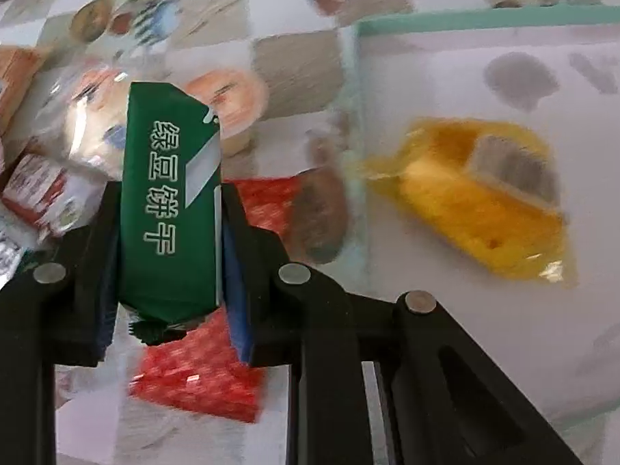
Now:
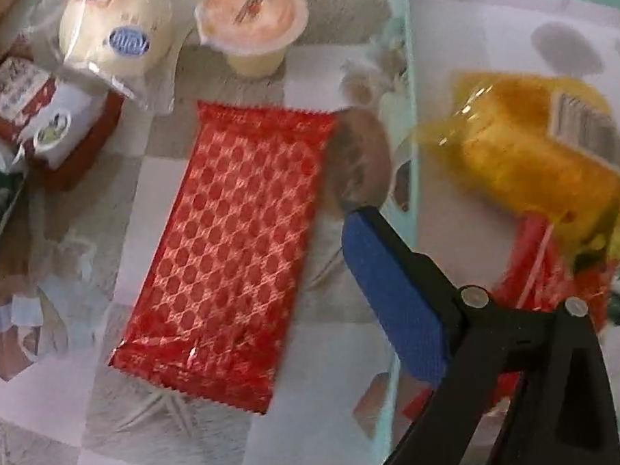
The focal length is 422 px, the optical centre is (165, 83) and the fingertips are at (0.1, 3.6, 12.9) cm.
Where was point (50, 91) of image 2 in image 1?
[63, 182]
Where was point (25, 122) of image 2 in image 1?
[45, 209]
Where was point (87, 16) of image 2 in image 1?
[86, 118]
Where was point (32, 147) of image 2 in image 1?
[53, 228]
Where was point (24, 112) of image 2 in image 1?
[43, 200]
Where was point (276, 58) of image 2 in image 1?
[244, 137]
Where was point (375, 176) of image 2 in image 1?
[337, 224]
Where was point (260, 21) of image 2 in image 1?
[227, 109]
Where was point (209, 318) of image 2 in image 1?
[206, 350]
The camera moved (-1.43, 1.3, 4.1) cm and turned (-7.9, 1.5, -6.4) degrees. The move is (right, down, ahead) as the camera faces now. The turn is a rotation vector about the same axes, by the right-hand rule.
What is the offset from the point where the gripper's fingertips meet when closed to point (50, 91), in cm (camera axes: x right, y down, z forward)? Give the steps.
Match in image 1: (63, 182)
Lens distortion: too large to triangulate
Depth ≈ 18.7 cm
Right of the camera = (x - centre x) × depth / focal length = (50 - 165) × 18.7 / 422 = -5.1 cm
Down from the camera = (y - centre y) × depth / focal length = (91 - 83) × 18.7 / 422 = 0.4 cm
From the fingertips = (right, down, depth) - fingertips = (-5.1, 0.4, 18.7) - (0.1, 3.6, 12.9) = (-5.2, -3.2, 5.8) cm
Between the fingers? no
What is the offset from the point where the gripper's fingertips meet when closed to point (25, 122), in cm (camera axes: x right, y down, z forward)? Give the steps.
Match in image 1: (45, 209)
Lens distortion: too large to triangulate
Depth ≈ 17.9 cm
Right of the camera ≈ -6.2 cm
Down from the camera ≈ 1.7 cm
From the fingertips = (right, down, depth) - fingertips = (-6.2, 1.7, 17.9) - (0.1, 3.6, 12.9) = (-6.3, -1.9, 5.0) cm
Between the fingers? no
